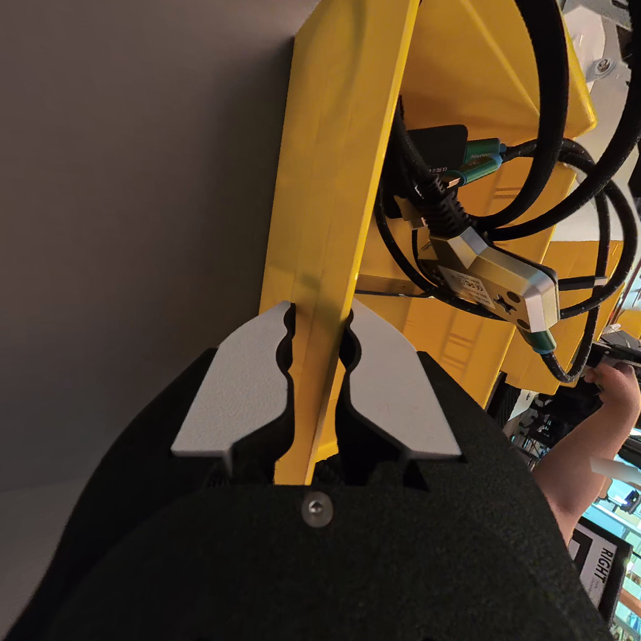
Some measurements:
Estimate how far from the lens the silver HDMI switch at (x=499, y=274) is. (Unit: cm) 14.3
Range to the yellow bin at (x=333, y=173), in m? 0.119
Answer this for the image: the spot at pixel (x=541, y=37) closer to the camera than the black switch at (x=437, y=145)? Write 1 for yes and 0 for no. 1
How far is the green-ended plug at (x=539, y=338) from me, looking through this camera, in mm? 156
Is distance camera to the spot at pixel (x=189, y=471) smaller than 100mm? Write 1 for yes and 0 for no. 1
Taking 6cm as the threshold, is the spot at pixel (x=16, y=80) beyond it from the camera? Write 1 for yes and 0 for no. 1
